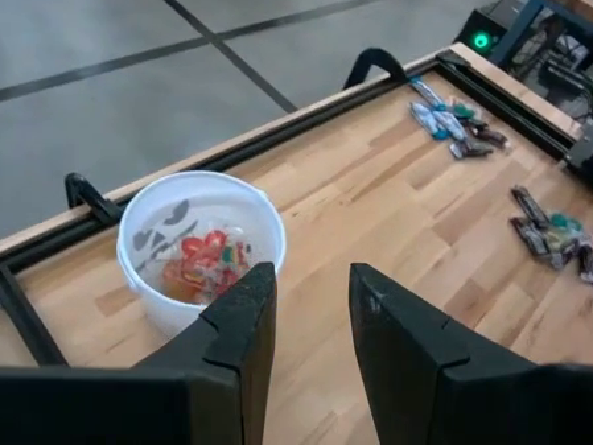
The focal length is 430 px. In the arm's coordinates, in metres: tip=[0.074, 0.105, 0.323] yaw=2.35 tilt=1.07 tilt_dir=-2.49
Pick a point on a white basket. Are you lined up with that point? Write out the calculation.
White basket: pixel (219, 196)
Where the gripper would land if it went straight down: below the image
Gap right in the image ≈ -0.016 m
Gap up in the image ≈ 0.242 m
Image right, in the arm's axes = (cos(yaw), sin(yaw)) = (cos(2.35), sin(2.35)) = (-0.703, 0.711)
Image up, in the arm's axes = (-sin(yaw), cos(yaw)) = (-0.711, -0.703)
Move = gap right × image right + gap up × image up = -0.016 × (-0.703, 0.711) + 0.242 × (-0.711, -0.703) = (-0.161, -0.182) m
Target = tip + move = (0.074, 0.105) + (-0.161, -0.182) = (-0.087, -0.077) m
Distance to move = √((-0.161)² + (-0.182)²) = 0.243 m
Lined up (within 0.02 m)? 0.243 ≥ 0.02, so no
